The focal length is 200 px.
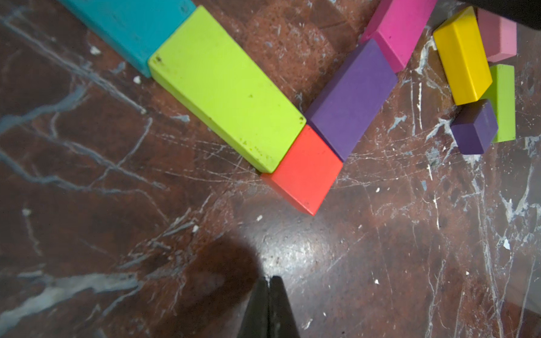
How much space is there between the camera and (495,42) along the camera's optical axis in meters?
0.172

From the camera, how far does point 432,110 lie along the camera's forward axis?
0.158m

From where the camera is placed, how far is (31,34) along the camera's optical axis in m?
0.068

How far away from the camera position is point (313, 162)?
3.80 inches

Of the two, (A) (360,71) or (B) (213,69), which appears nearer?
(B) (213,69)

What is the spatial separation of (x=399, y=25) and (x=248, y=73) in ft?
0.330

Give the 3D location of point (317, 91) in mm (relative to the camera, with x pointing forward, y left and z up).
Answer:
(115, -26, 41)

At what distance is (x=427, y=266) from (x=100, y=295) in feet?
0.687

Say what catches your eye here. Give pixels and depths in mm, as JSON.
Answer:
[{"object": "magenta block", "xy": [401, 23], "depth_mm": 120}, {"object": "purple cube", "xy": [475, 130], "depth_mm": 156}, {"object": "lime green block", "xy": [229, 89], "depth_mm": 80}, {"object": "purple block", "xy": [354, 98], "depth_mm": 106}, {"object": "teal block", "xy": [128, 23], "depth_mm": 67}, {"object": "pink block", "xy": [497, 36], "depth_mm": 171}]

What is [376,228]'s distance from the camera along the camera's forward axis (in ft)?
0.446

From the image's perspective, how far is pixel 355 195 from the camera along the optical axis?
0.128 metres

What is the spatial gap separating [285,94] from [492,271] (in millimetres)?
272

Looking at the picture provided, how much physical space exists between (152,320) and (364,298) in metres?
0.124

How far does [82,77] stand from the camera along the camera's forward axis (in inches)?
2.90

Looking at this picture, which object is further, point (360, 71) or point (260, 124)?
point (360, 71)

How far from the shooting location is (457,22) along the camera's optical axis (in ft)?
0.475

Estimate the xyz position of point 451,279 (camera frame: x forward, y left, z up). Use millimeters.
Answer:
(174, -157, -89)

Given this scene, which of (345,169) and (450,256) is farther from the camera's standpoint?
(450,256)
